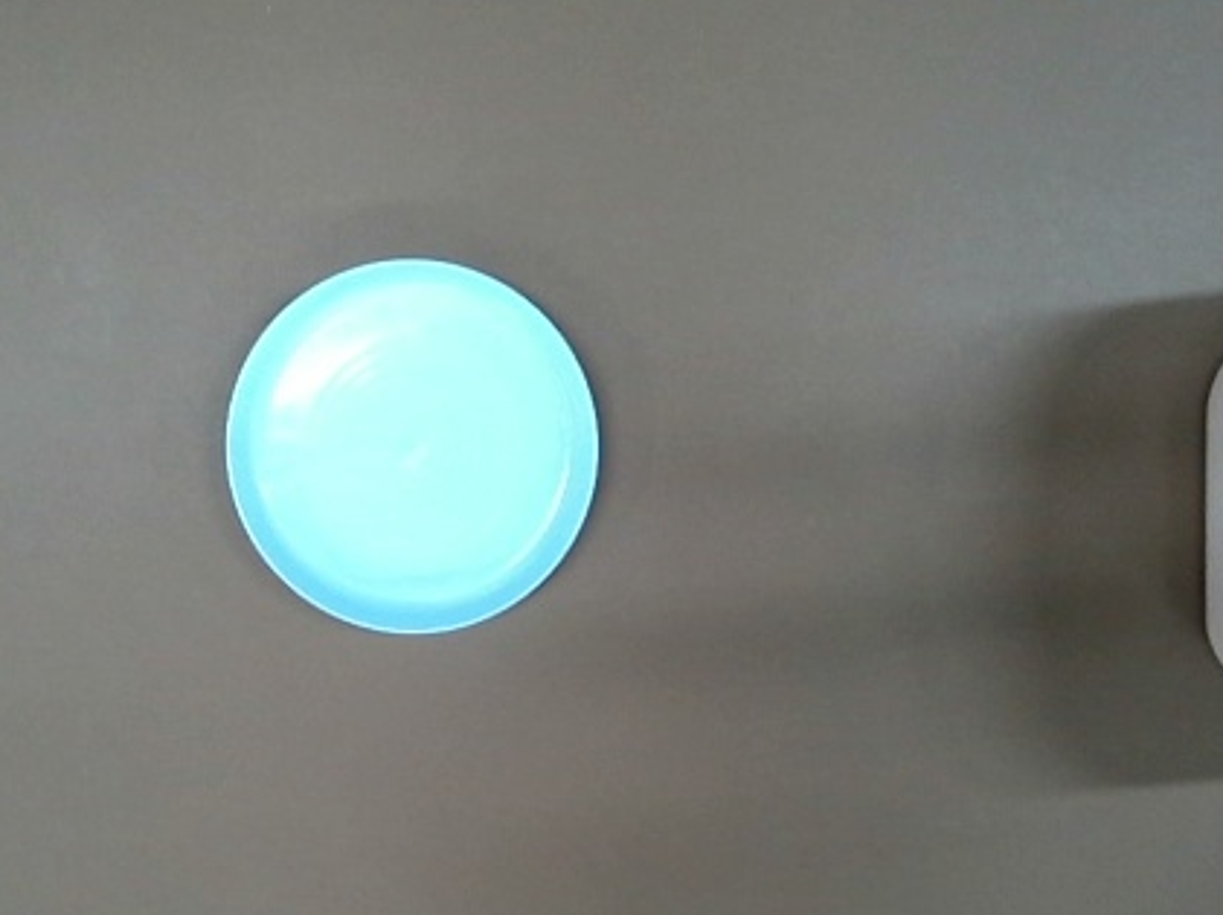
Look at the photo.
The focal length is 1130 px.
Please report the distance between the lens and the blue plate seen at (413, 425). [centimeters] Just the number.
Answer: 57.3
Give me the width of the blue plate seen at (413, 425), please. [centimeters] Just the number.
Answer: 18.7
